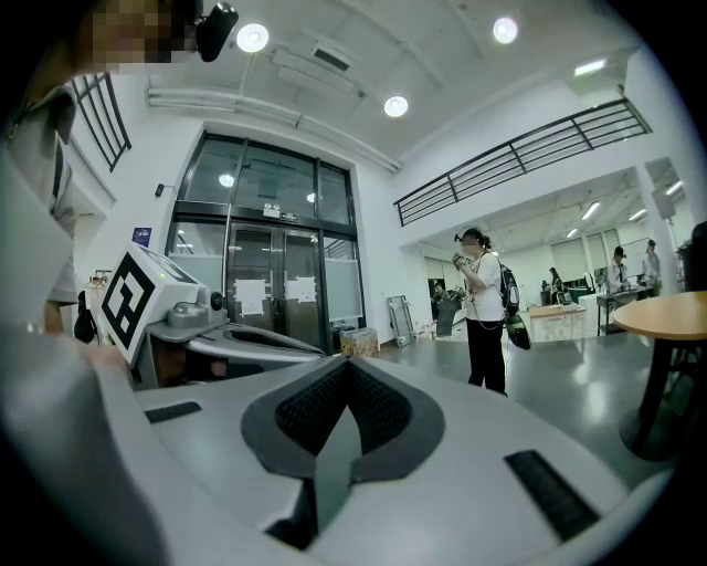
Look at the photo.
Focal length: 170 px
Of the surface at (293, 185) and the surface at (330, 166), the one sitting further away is the surface at (330, 166).
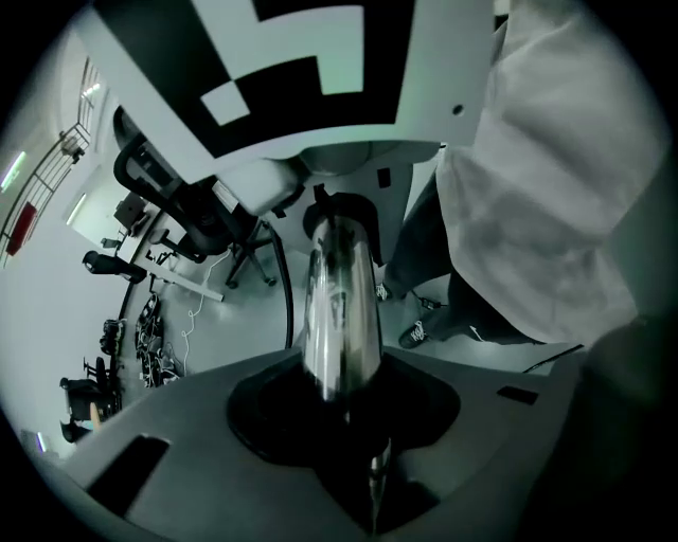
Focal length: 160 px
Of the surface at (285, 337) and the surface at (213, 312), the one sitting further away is the surface at (213, 312).
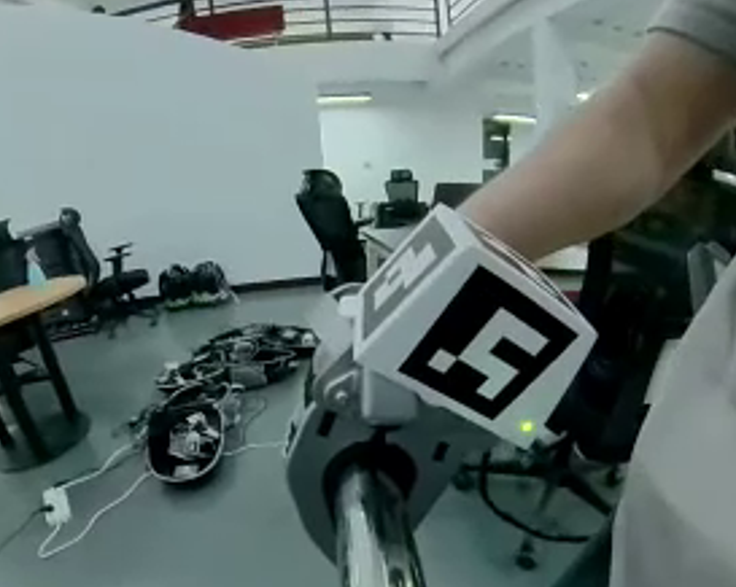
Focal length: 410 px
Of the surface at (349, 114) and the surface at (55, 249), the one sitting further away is the surface at (349, 114).
